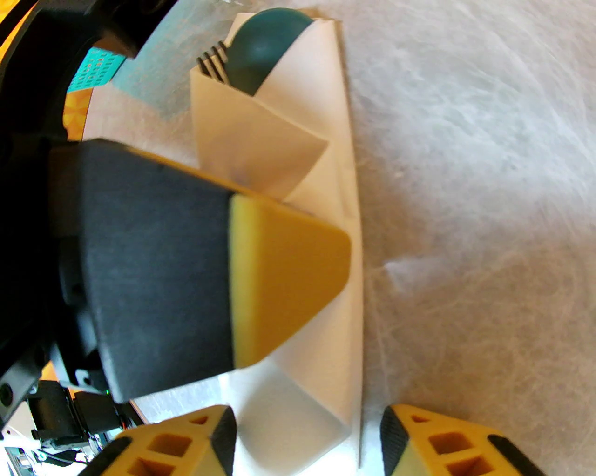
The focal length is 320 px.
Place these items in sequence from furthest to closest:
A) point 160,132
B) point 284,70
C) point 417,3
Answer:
point 160,132 > point 284,70 > point 417,3

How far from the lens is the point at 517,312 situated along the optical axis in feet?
0.213

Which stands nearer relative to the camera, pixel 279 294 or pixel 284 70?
pixel 279 294

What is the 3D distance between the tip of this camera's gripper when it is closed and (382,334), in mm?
33

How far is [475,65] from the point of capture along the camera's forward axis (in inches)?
2.51

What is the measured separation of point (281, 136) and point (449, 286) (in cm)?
6.8

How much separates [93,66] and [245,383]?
0.352 metres

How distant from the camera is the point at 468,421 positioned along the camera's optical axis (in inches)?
2.87

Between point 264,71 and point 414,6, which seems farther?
point 264,71

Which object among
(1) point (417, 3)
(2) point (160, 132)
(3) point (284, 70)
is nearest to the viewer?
(1) point (417, 3)

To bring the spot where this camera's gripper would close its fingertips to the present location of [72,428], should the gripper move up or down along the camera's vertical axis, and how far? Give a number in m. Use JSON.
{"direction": "down", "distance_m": 0.150}

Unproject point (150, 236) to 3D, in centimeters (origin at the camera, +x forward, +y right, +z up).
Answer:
(5.0, -2.6, 0.3)

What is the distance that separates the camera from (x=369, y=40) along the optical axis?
0.274 ft

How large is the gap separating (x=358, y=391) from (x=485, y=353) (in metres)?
0.044

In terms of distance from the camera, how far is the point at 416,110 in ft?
0.256

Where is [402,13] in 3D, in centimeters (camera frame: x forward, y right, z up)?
(7.4, 3.3, 8.0)

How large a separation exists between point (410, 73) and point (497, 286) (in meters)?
0.065

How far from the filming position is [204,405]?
168 mm

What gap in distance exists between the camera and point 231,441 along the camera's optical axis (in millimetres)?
83

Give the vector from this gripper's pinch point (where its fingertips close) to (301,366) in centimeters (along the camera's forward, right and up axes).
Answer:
(1.2, -0.3, 1.1)

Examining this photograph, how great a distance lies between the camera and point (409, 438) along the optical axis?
66 mm

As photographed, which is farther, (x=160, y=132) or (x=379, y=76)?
(x=160, y=132)

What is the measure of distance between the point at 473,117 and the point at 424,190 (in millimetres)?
26

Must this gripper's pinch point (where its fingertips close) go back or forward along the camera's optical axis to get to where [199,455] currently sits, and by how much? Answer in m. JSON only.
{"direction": "back", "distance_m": 0.031}

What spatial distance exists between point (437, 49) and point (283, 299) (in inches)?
3.26

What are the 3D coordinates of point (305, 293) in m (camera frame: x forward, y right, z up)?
(0.068, 0.001, -0.008)

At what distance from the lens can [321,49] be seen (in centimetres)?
8.8
